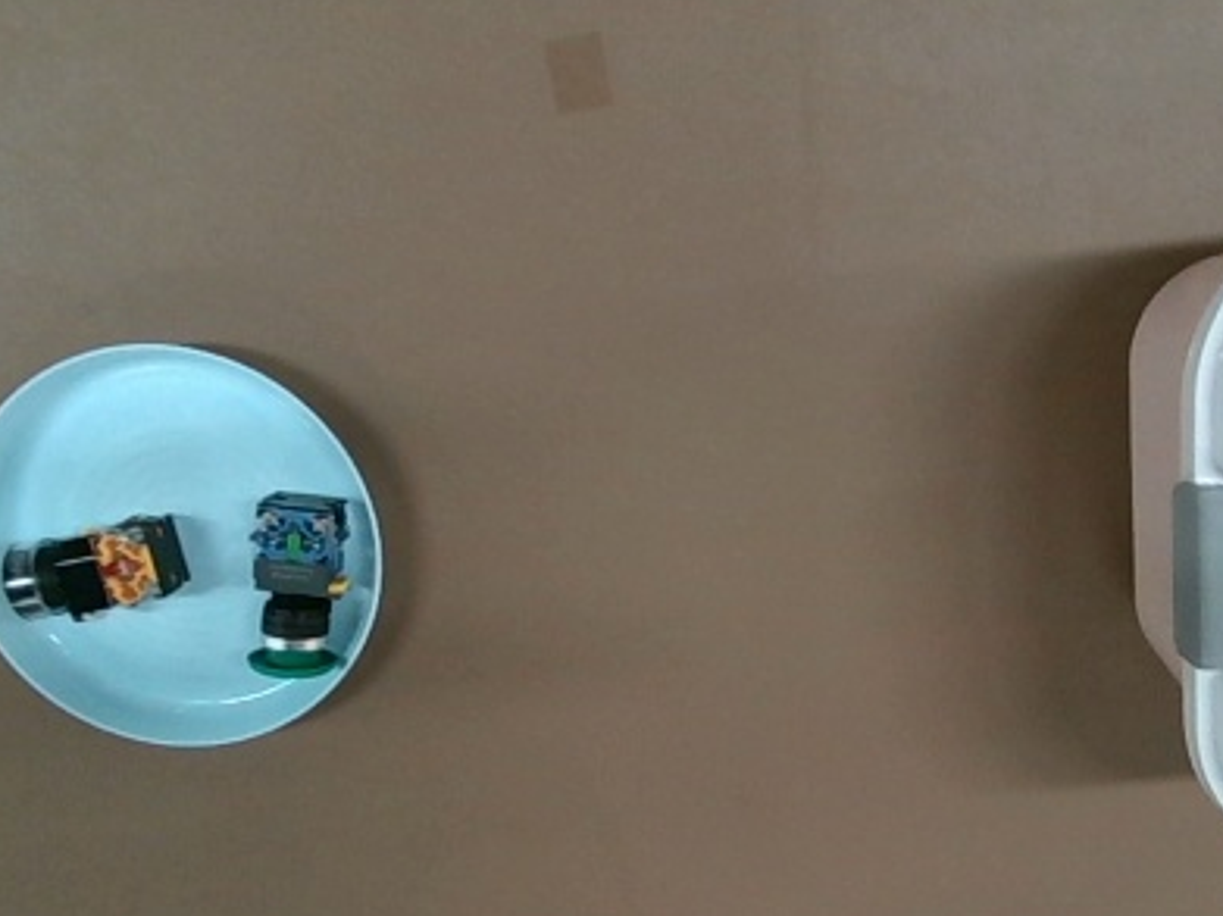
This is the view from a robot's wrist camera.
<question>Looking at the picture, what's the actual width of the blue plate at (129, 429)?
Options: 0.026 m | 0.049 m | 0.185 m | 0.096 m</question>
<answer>0.185 m</answer>
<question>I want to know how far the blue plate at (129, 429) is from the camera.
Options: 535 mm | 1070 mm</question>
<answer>535 mm</answer>
